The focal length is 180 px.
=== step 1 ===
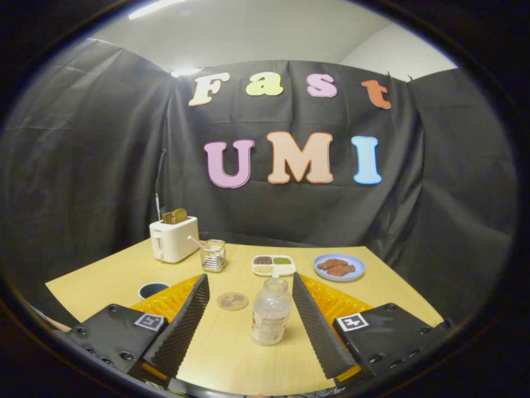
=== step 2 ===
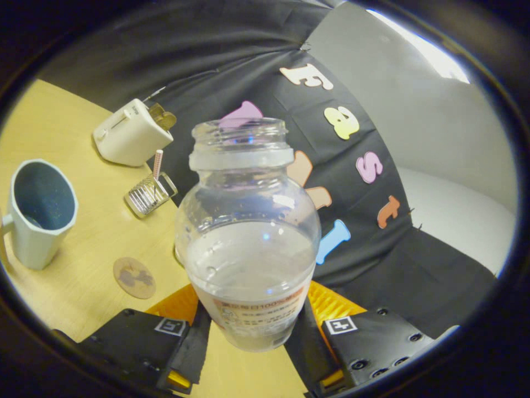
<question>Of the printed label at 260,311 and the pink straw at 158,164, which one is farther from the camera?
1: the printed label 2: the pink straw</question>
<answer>2</answer>
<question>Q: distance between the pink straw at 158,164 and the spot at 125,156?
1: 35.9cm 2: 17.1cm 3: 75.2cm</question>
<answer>2</answer>
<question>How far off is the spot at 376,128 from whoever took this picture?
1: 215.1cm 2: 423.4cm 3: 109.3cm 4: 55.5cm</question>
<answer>3</answer>
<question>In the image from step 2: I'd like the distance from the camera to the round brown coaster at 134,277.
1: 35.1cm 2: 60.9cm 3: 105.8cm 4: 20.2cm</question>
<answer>4</answer>
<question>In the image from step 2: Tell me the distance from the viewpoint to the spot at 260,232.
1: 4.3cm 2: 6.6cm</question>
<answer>2</answer>
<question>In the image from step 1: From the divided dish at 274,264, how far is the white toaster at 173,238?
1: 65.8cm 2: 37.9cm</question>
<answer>2</answer>
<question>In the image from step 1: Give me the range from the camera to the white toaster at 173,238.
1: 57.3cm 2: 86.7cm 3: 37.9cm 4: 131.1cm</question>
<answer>1</answer>
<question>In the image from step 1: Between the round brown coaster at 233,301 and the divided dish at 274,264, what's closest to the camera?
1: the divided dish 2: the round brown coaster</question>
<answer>2</answer>
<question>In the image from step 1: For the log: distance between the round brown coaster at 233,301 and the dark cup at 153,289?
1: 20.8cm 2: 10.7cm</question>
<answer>1</answer>
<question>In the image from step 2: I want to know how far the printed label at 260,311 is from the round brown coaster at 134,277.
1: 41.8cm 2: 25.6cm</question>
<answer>2</answer>
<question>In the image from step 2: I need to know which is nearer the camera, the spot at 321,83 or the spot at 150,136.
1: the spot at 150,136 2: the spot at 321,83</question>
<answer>1</answer>
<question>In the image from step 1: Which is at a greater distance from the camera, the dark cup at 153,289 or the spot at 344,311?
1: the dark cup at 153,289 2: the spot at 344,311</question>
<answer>1</answer>
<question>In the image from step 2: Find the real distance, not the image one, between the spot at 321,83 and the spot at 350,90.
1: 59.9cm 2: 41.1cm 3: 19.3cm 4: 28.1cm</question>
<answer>4</answer>
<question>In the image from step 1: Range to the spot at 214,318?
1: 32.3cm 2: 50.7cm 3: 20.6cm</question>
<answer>1</answer>
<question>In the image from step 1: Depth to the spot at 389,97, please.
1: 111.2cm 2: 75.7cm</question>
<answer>2</answer>
